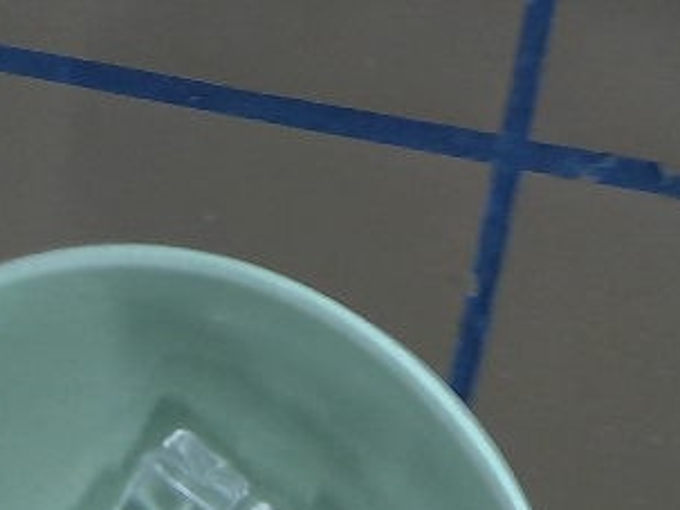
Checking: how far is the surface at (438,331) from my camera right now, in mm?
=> Approximately 336 mm.
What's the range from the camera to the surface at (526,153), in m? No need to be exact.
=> Approximately 0.33 m.
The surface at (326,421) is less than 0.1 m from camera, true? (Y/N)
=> N.
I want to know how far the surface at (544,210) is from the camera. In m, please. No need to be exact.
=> Approximately 0.33 m.
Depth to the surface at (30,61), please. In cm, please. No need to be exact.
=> Approximately 39 cm.
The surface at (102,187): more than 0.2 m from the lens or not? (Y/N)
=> Y.
